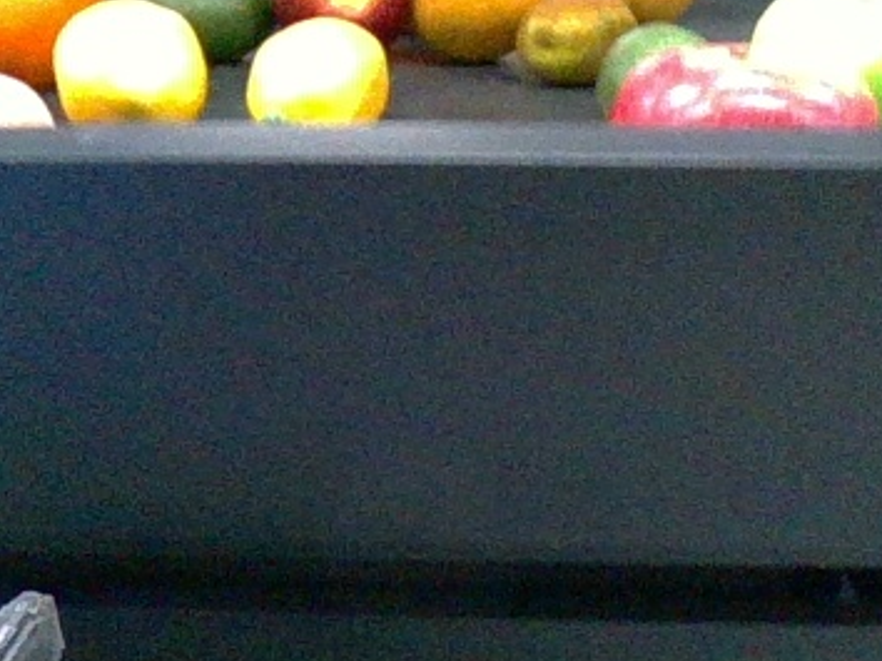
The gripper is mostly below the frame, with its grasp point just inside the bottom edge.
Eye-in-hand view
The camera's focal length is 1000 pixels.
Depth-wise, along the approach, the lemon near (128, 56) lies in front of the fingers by 40.6 cm.
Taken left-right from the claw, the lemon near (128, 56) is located 13.5 cm to the left.
